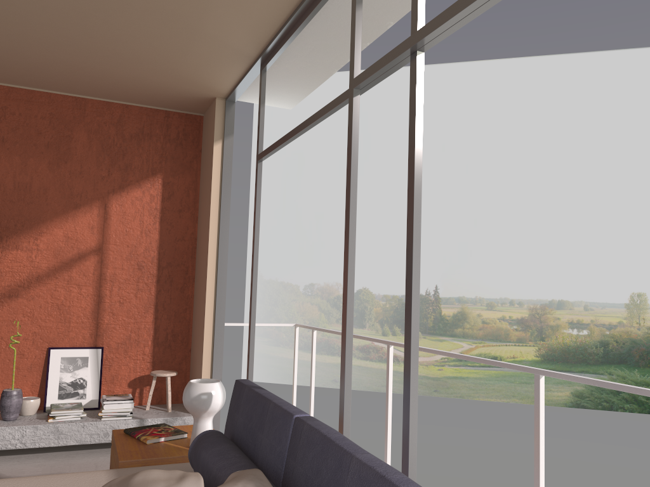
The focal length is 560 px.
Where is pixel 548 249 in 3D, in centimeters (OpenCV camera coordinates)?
(799, 22, 2015)

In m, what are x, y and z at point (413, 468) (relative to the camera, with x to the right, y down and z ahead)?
(0.33, 0.85, 2.12)

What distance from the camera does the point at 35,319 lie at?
5013 mm

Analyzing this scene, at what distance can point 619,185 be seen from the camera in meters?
19.7

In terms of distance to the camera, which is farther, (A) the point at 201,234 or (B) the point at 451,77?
(B) the point at 451,77

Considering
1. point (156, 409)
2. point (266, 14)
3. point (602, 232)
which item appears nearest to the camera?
point (266, 14)

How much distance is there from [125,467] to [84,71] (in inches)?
133

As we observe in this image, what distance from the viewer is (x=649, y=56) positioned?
1981cm

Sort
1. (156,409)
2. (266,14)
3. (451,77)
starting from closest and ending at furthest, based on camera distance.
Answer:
(266,14)
(156,409)
(451,77)

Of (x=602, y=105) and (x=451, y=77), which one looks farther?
(x=451, y=77)

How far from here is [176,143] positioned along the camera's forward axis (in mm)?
5605

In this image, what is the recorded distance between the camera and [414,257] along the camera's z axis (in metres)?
2.19

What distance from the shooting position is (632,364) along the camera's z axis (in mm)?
19080

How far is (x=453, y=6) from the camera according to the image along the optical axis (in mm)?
1973

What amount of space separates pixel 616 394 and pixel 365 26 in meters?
19.3

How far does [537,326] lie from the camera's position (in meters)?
20.0

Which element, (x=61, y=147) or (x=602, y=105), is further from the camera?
(x=602, y=105)

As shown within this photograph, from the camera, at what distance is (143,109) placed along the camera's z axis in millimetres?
5501

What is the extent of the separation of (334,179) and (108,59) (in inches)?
723

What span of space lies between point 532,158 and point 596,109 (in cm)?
276

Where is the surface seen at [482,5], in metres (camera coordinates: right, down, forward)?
(0.53, -0.80, 1.89)

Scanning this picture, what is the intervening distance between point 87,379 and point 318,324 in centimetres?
1739

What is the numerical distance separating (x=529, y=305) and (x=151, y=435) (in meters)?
19.0
